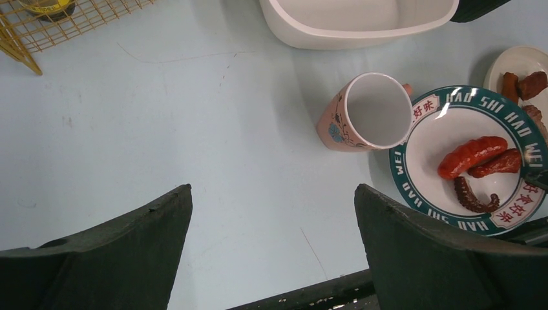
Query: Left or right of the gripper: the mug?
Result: right
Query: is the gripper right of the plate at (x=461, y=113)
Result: no
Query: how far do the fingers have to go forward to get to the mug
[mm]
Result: 182
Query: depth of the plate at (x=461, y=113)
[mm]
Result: 391
